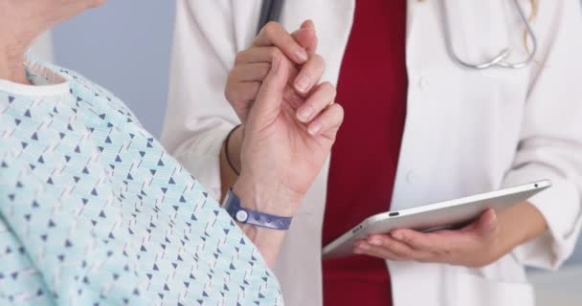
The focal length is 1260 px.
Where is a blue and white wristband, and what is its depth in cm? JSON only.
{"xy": [254, 214], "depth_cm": 117.0}
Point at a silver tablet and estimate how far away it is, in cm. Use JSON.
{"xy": [434, 215], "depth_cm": 122.8}
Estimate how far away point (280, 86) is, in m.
1.17
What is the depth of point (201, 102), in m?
1.37
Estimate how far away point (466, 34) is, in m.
1.36
